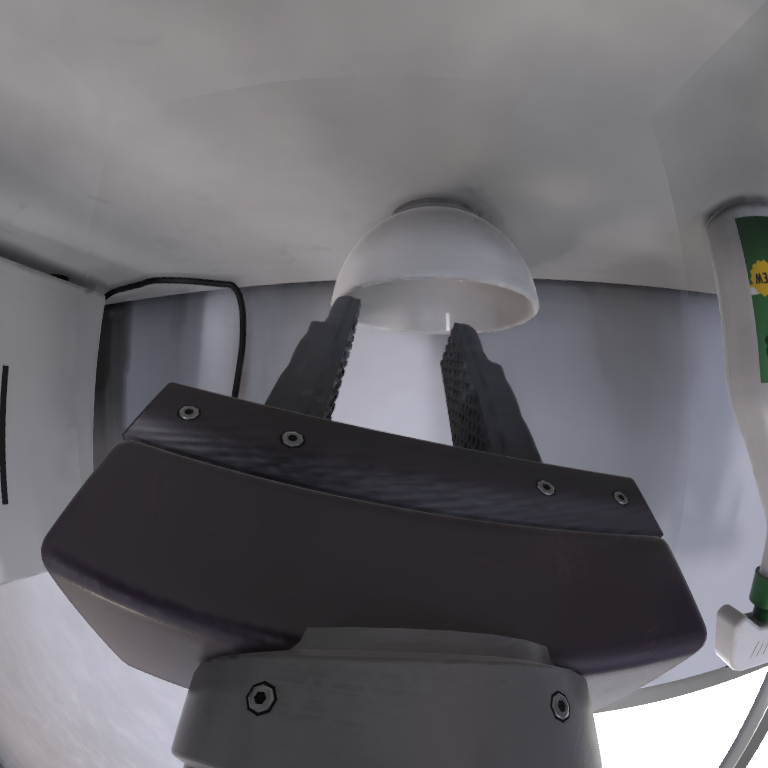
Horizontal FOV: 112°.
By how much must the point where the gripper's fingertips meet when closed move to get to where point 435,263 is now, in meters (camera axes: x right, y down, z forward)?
(0.013, -0.026, -0.026)

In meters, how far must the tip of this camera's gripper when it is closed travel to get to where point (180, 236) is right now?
0.175

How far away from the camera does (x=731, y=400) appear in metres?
0.152

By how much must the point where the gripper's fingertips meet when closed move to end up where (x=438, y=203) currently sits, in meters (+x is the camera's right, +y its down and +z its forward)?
(0.020, -0.071, 0.007)

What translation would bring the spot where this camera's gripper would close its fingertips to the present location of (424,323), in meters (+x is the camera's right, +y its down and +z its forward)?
(0.019, -0.018, 0.084)

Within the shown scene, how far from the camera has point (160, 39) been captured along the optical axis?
0.256ft

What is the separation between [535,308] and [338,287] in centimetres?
10.2

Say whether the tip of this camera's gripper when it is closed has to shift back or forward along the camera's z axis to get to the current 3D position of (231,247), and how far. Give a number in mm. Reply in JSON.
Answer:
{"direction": "forward", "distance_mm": 74}

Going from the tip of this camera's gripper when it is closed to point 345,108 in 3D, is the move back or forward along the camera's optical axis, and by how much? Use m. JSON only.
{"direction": "back", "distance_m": 0.058}

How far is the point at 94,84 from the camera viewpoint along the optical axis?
8.8cm

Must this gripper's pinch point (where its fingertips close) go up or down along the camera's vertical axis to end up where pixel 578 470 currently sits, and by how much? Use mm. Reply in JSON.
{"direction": "down", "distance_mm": 44}

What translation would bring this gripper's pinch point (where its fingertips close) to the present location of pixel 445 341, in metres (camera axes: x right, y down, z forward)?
(0.043, -0.012, 0.141)

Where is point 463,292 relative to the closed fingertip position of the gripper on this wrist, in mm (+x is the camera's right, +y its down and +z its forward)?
(45, -38, 72)

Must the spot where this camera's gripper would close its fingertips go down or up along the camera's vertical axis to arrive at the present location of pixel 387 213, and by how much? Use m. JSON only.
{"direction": "up", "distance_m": 0.075}

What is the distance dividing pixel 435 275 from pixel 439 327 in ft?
0.363

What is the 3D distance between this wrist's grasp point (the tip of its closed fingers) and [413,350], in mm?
146

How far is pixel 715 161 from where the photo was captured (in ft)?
0.374

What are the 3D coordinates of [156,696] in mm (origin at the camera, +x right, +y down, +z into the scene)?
(-307, 421, 347)

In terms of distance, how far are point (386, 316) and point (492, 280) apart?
0.109 meters

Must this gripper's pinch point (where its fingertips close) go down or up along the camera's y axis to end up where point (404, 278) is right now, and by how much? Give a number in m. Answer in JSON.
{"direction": "up", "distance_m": 0.020}
